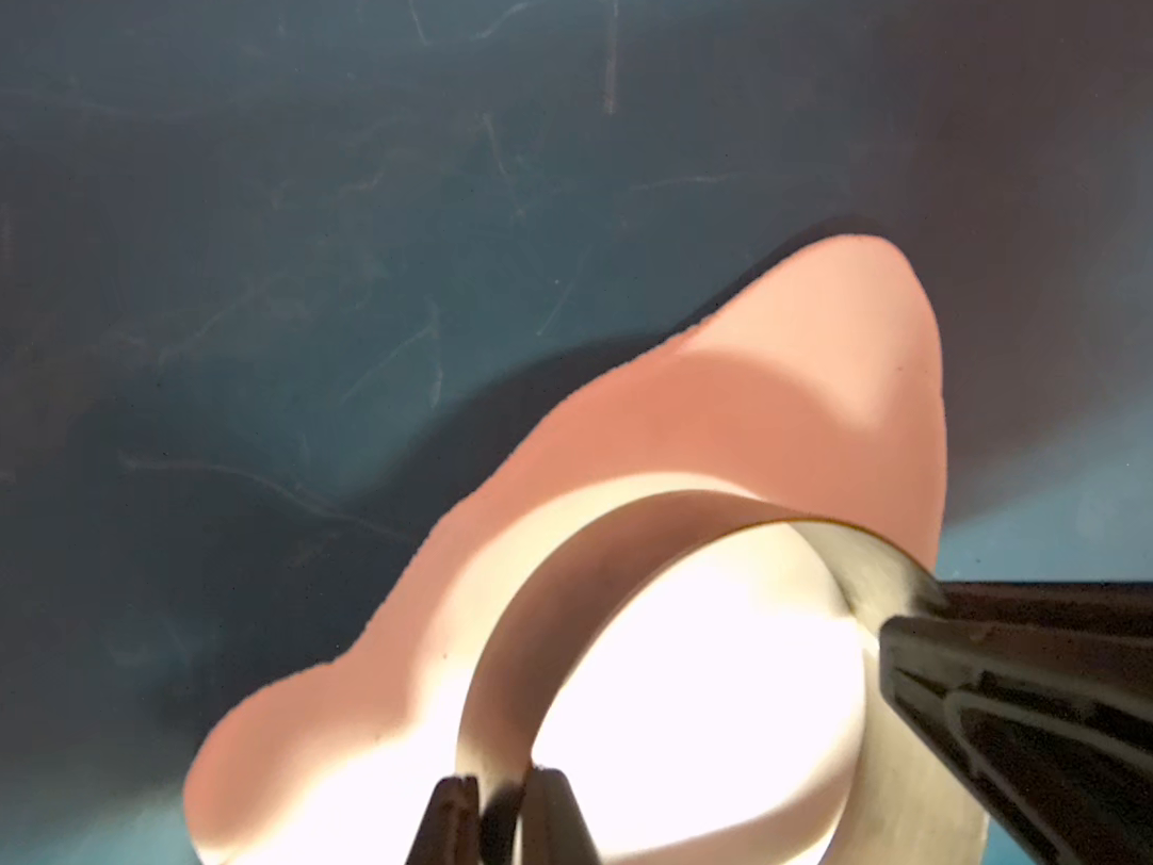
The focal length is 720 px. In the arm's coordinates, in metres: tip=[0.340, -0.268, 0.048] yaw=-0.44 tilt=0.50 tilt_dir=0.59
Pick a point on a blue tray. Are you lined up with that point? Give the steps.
Blue tray: at (44, 131)
Going straight down, the gripper lands at: (469, 734)
Error right in the picture ~ -0.060 m
Error up in the picture ~ 0.086 m
Picture right, in the arm's axes = (cos(yaw), sin(yaw)) = (cos(-0.44), sin(-0.44)) = (0.905, -0.426)
Picture up, in the arm's axes = (-sin(yaw), cos(yaw)) = (0.426, 0.905)
Move = error right * picture right + error up * picture up = -0.060 * (0.905, -0.426) + 0.086 * (0.426, 0.905) = (-0.018, 0.103) m
Goal = tip + move = (0.340, -0.268) + (-0.018, 0.103) = (0.322, -0.165) m
Length of the move = sqrt((-0.018)**2 + 0.103**2) = 0.105 m
Lined up (within 0.02 m)? 0.105 >= 0.02, so no
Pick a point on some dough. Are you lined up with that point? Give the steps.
Dough: at (704, 721)
Going straight down, the gripper lands at: (469, 734)
Error right in the picture ~ 0.045 m
Error up in the picture ~ -0.007 m
Picture right, in the arm's axes = (cos(yaw), sin(yaw)) = (cos(-0.44), sin(-0.44)) = (0.905, -0.426)
Picture up, in the arm's axes = (-sin(yaw), cos(yaw)) = (0.426, 0.905)
Move = error right * picture right + error up * picture up = 0.045 * (0.905, -0.426) + (-0.007) * (0.426, 0.905) = (0.038, -0.026) m
Goal = tip + move = (0.340, -0.268) + (0.038, -0.026) = (0.378, -0.294) m
Length of the move = sqrt(0.038**2 + (-0.026)**2) = 0.046 m
Lined up (within 0.02 m)? 0.046 >= 0.02, so no
